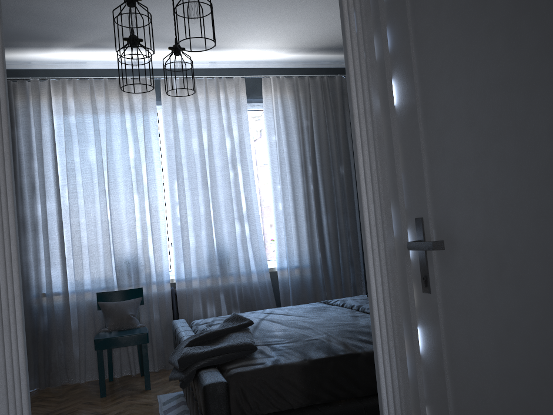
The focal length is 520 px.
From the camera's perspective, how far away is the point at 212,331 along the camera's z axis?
2820mm

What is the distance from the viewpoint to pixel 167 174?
16.5 feet

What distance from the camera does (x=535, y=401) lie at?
1.08m

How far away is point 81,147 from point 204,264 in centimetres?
157

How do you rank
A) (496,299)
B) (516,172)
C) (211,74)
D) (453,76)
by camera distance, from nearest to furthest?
(516,172), (496,299), (453,76), (211,74)

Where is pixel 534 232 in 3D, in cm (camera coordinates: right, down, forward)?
(52, 5, 105)

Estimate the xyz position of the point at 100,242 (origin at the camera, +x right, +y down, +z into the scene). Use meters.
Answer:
(-1.62, 0.32, 4.81)

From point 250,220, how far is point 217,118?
3.50 feet

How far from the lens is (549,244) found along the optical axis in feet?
3.32

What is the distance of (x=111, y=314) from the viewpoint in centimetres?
449

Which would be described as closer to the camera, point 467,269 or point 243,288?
point 467,269

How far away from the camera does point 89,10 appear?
4006 millimetres

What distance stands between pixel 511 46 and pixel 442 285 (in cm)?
62

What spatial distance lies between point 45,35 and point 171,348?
297cm

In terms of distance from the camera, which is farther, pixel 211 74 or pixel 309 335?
pixel 211 74

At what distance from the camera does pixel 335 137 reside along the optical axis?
214 inches

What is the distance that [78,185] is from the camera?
4.80m

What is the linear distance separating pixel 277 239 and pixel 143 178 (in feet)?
4.70

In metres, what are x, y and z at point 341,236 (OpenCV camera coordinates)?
(0.68, 0.30, 5.41)

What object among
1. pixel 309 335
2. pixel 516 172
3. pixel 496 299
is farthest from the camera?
pixel 309 335

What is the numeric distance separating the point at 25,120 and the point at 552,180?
4.72 meters

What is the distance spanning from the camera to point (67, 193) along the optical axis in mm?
4763

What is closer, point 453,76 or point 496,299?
point 496,299
